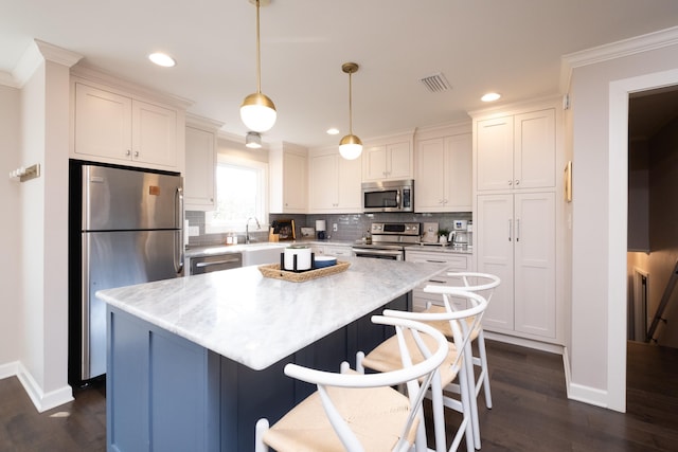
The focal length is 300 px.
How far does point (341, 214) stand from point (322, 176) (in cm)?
69

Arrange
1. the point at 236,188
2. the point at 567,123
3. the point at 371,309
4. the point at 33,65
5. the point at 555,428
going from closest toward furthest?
the point at 371,309 < the point at 555,428 < the point at 33,65 < the point at 567,123 < the point at 236,188

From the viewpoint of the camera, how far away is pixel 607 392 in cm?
205

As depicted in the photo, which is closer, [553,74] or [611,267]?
[611,267]

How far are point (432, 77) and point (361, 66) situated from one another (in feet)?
2.10

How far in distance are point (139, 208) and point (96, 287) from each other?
2.22 feet

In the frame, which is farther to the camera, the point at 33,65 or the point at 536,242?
the point at 536,242

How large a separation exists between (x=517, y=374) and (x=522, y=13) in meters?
2.59

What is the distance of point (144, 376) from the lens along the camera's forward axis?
128 centimetres

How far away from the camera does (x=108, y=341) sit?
1.49 metres

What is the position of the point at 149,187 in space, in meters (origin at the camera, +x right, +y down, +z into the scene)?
(-1.62, -0.33, 2.62)

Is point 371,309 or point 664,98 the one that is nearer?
point 371,309

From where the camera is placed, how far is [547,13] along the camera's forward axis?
1752mm

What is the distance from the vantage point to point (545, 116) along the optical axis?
2943mm

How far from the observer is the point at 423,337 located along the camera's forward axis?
1.64m

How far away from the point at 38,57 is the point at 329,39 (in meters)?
2.02

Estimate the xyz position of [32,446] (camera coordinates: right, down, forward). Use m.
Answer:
(-1.73, 1.25, 1.72)

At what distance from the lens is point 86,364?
2.27 meters

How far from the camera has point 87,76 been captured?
2.35 metres

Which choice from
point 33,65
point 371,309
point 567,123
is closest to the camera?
point 371,309

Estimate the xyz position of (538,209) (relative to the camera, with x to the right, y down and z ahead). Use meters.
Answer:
(1.94, -0.16, 2.96)

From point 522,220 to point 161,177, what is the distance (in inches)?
136

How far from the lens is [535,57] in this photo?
223cm
